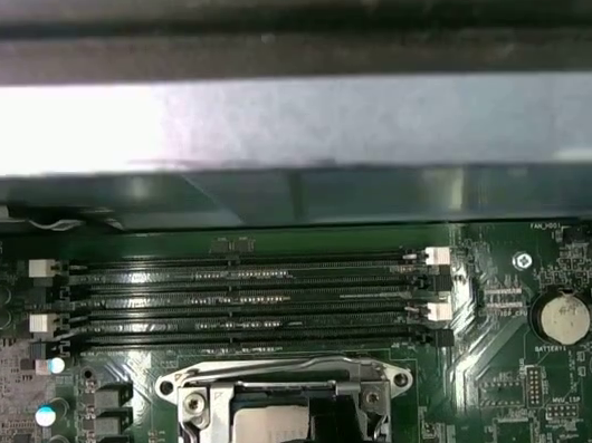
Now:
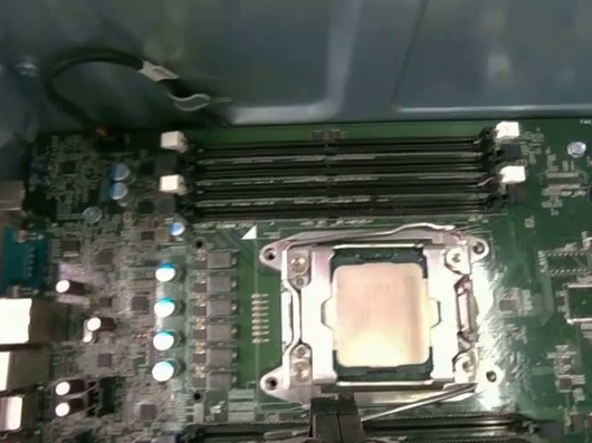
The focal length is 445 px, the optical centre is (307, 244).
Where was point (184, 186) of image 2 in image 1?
[58, 323]
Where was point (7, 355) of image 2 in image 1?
out of view
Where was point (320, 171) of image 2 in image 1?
[222, 292]
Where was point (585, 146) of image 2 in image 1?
[532, 259]
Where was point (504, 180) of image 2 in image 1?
[429, 317]
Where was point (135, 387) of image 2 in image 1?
out of view
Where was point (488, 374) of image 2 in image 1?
out of view
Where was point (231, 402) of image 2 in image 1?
out of view
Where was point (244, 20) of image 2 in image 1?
[75, 190]
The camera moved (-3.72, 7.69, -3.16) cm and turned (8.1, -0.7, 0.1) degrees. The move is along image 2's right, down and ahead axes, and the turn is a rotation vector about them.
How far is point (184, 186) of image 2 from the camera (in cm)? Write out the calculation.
Same point in image 1: (58, 323)
Lens distortion: small
With the camera's turn undone = (58, 323) rotated by (-8.1, 0.7, -0.1) degrees = (56, 390)
Parallax in y = 390 − 186 = 204 px
Pixels from centre = 390 − 244 = 146 px
Depth = (focal length × move down − pixels from centre × move ahead) / parallax = (445 × 7.69 − 146 × (-3.16)) / 204 = (3422.05 − (-461.36)) / 204 = 3883.41 / 204 = 19.0 cm
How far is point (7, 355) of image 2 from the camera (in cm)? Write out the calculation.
Same point in image 1: out of view, so can't triangulate
Depth ≈ 16.4 cm
